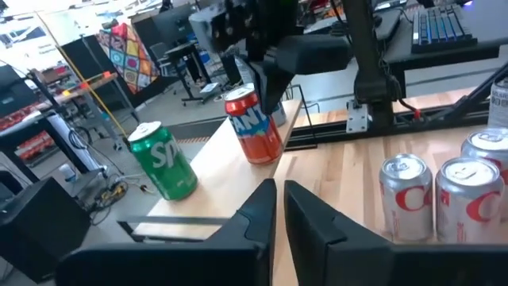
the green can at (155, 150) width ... 6.0 centimeters
